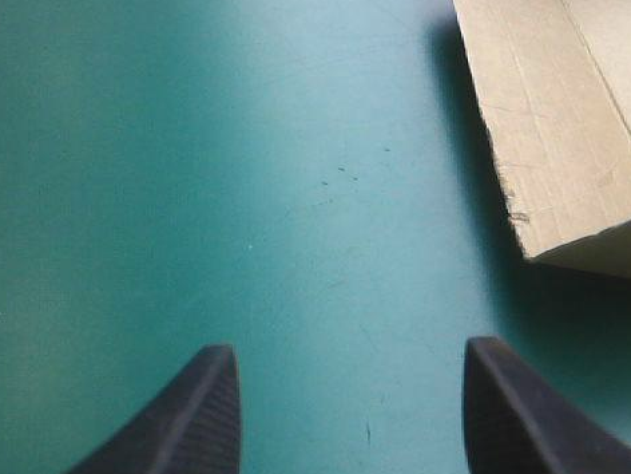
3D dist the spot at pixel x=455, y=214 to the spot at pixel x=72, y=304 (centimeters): 18.1
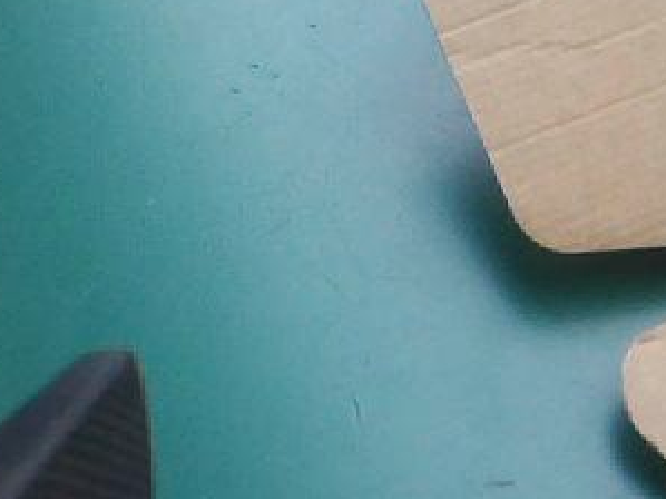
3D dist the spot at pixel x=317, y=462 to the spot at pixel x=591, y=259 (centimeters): 10.9
